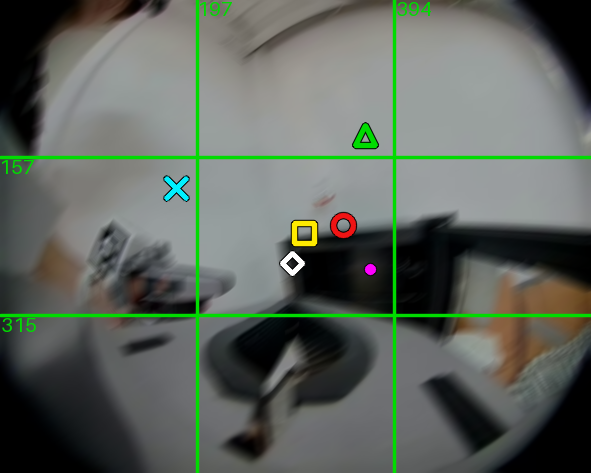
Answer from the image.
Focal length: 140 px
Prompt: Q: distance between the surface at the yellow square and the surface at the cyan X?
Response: 60.3cm

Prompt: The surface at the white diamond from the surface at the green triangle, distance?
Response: 63.6cm

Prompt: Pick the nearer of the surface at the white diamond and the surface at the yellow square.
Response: the surface at the white diamond

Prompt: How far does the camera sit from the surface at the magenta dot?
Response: 55.3cm

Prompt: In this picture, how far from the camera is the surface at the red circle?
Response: 63.1cm

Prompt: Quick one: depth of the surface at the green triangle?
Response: 51.7cm

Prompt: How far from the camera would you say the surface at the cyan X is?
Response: 40.6cm

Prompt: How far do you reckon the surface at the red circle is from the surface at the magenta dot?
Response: 23.2cm

